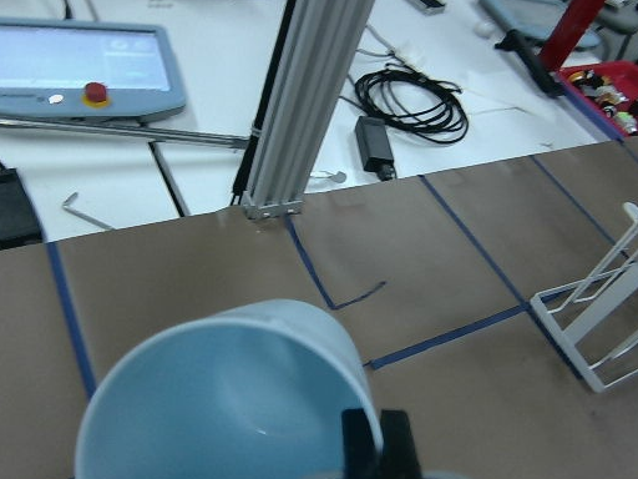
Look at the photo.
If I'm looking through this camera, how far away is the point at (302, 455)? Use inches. Roughly 8.4 in from the viewpoint.
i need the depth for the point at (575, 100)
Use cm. Somewhere near 123.2 cm.
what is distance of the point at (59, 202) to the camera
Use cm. About 70.9 cm.
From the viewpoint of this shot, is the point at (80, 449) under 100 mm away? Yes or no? no
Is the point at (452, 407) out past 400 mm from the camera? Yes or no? yes
